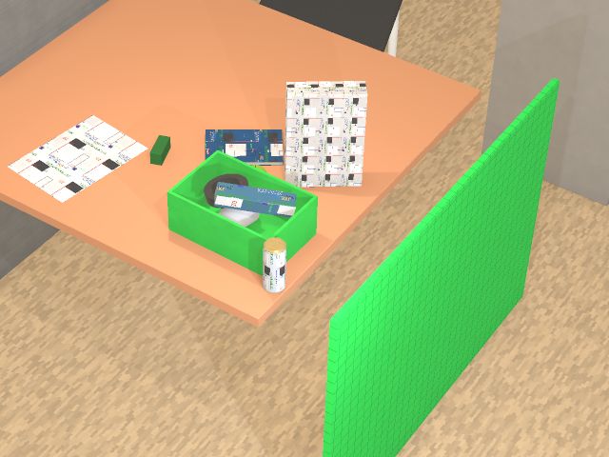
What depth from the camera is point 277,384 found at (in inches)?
163.78

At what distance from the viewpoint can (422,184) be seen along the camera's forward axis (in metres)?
4.84

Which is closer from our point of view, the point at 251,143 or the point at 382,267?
the point at 382,267

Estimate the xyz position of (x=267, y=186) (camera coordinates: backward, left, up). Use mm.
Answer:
(-3612, 89, 103)

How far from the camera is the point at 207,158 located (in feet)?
11.92

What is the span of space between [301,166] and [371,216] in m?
1.04

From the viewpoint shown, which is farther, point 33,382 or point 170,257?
point 33,382

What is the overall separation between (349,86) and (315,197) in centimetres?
28.9

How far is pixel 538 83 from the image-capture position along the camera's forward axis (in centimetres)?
465.4

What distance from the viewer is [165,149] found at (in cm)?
379.9

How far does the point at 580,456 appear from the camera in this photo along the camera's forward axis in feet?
13.10

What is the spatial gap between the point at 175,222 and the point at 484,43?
221.8 cm

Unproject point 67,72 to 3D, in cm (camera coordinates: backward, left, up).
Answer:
(-409.0, 65.6, 43.0)

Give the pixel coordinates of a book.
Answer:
(246, 145)

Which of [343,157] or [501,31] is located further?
[501,31]

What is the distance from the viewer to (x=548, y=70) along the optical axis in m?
4.60

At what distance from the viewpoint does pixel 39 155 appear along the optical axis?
12.515 ft

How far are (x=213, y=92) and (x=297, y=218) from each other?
690 millimetres
